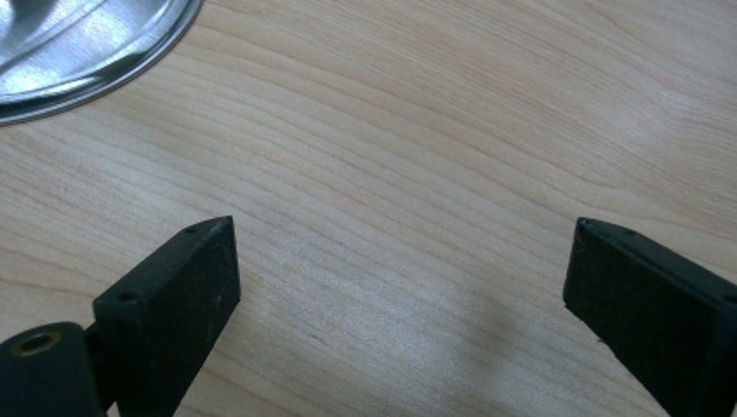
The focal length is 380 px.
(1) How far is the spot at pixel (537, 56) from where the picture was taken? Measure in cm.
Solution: Around 16.2 centimetres.
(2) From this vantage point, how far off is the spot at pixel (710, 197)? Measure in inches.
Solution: Depth: 5.5 inches.
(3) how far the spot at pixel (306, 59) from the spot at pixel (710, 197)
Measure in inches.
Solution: Around 6.4 inches.
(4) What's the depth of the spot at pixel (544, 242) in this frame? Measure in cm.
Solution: 12.7 centimetres.
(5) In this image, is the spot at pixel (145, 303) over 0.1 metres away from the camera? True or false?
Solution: False.
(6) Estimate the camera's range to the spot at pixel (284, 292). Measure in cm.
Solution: Estimated at 11.2 centimetres.
